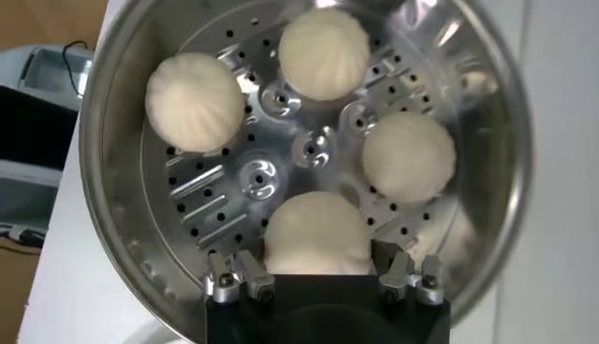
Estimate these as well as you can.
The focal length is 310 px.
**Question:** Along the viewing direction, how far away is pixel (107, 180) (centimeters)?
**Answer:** 19.7 cm, roughly.

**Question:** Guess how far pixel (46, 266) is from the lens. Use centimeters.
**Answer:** Looks like 37.3 cm.

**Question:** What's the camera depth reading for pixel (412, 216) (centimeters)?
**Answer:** Depth: 26.5 cm.

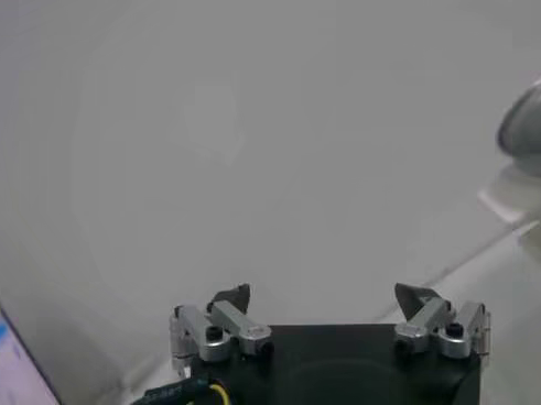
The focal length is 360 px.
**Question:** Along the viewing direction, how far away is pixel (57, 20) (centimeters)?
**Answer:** 62.5 cm, roughly.

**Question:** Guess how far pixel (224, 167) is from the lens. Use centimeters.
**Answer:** Looks like 62.5 cm.

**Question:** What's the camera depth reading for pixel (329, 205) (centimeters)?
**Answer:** Depth: 60.4 cm.

